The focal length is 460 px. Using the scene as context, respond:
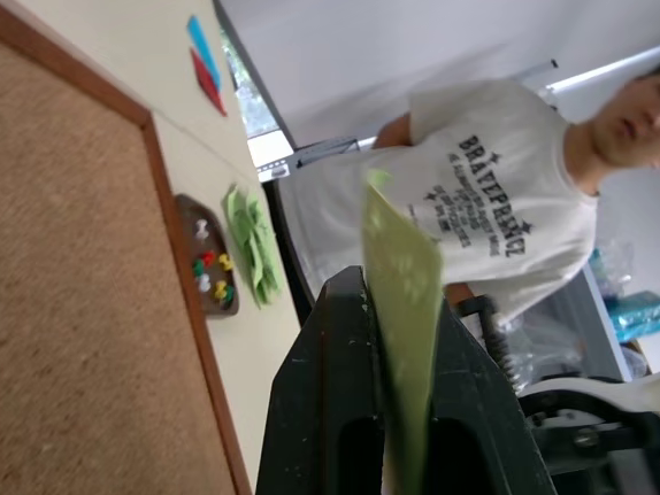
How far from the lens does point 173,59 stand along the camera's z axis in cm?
43.2

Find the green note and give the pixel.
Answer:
(405, 316)

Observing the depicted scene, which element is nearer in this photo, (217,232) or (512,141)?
(217,232)

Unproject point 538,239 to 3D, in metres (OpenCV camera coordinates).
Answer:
(0.403, -0.015, 0.873)

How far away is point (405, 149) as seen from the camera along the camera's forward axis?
0.90 metres

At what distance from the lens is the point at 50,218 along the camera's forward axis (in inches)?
7.00

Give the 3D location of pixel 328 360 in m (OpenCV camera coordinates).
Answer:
(0.000, 0.017, 0.066)

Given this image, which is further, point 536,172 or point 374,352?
point 536,172

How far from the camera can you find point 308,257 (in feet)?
2.90

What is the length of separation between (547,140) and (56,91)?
875 mm

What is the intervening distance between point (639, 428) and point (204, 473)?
203mm

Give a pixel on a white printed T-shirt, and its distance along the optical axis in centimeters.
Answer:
(480, 194), 86.3 centimeters

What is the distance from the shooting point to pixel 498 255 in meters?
0.87

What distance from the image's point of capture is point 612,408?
142 mm

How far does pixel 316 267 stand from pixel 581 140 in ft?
1.86

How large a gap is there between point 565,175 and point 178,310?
0.83m

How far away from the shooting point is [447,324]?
0.231 ft

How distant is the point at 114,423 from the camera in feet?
0.59

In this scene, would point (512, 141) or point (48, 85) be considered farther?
point (512, 141)
